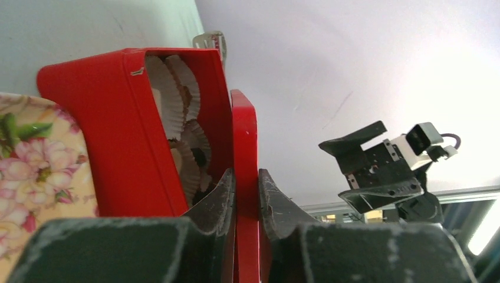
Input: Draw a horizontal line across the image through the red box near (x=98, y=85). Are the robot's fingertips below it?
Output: Yes.
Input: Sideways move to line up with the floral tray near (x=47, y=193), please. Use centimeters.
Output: For the floral tray near (x=47, y=193): 10.7cm to the left.
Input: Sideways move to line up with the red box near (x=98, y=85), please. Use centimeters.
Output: For the red box near (x=98, y=85): 8.3cm to the left.
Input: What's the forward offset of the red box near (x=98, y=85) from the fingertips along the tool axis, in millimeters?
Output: Looks like 32mm.
